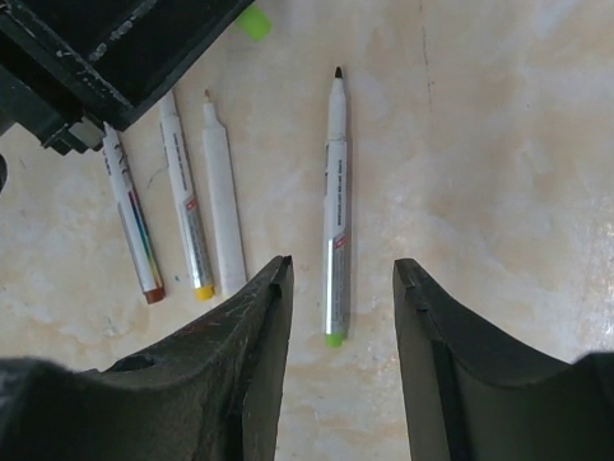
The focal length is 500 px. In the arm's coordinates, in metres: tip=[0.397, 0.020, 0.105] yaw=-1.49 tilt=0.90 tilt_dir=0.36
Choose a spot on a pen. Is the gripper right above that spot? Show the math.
Pen: pixel (336, 243)
Spot straight below the gripper: (411, 235)
Offset right in the image ≈ -0.037 m
Offset up in the image ≈ -0.006 m
Image right, in the arm's axes = (cos(yaw), sin(yaw)) = (cos(-1.49), sin(-1.49)) = (0.081, -0.997)
Image up, in the arm's axes = (-sin(yaw), cos(yaw)) = (0.997, 0.081)
Move = offset right * image right + offset up * image up = -0.037 * (0.081, -0.997) + (-0.006) * (0.997, 0.081) = (-0.009, 0.036) m
Target = tip + move = (0.397, 0.020) + (-0.009, 0.036) = (0.388, 0.056) m
Length of the move = sqrt((-0.009)^2 + 0.036^2) = 0.037 m
Lined up (within 0.02 m)? 0.037 >= 0.02, so no
